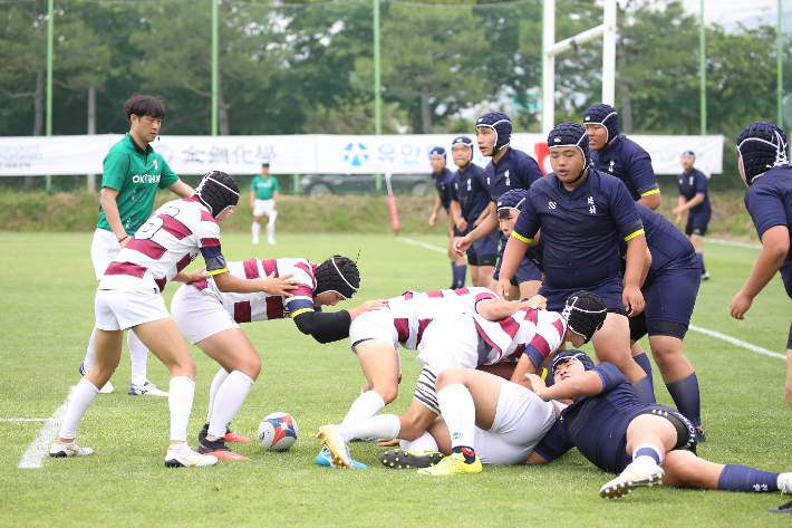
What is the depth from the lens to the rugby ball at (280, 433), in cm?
923.4
